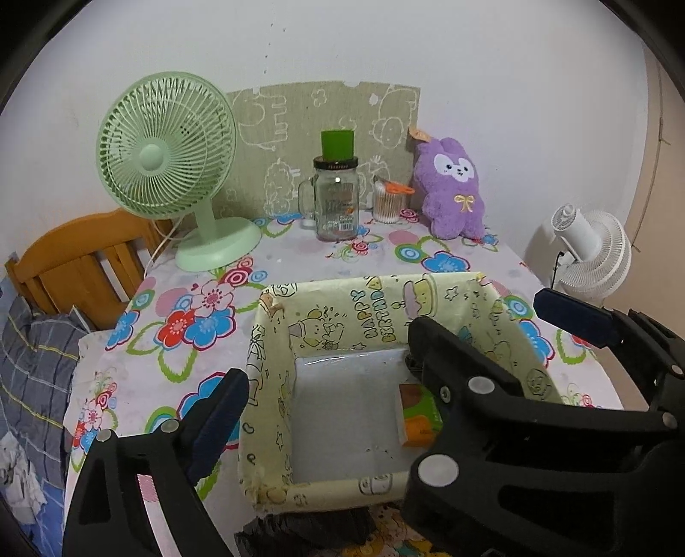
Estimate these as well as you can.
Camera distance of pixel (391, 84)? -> Approximately 15.1 in.
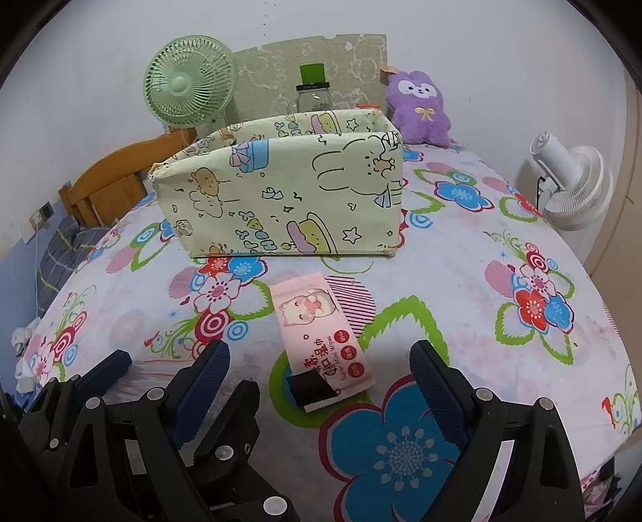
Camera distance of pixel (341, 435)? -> Approximately 4.1 in.
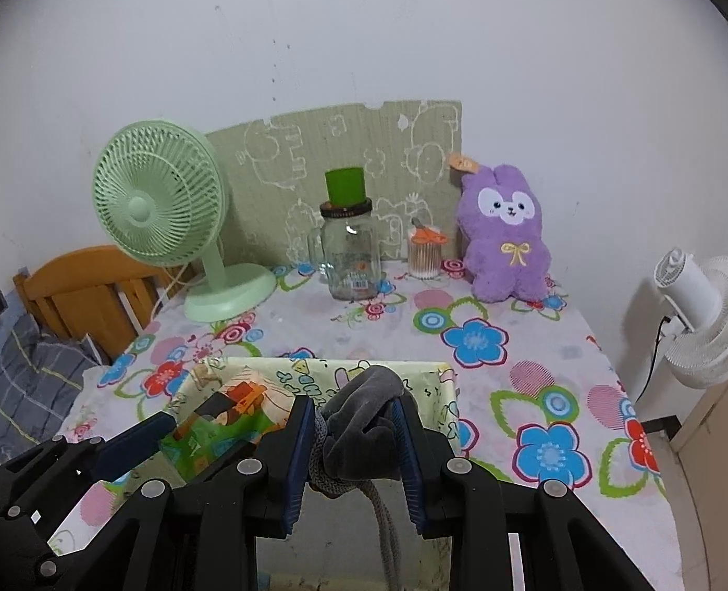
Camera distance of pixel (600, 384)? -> Approximately 11.1 in.
